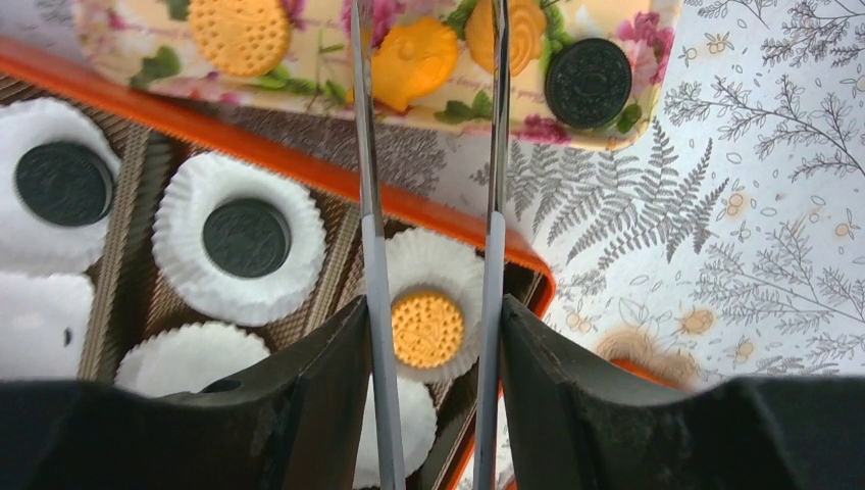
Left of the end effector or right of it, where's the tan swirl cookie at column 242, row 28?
left
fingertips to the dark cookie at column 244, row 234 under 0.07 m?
no
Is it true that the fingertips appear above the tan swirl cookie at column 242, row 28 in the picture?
no
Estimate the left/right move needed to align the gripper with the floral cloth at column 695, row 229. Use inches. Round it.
right 6 in
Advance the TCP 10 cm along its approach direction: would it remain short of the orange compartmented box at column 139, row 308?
no
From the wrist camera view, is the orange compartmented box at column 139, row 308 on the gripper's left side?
yes
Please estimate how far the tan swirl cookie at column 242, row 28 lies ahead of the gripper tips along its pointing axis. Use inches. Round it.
around 6 in
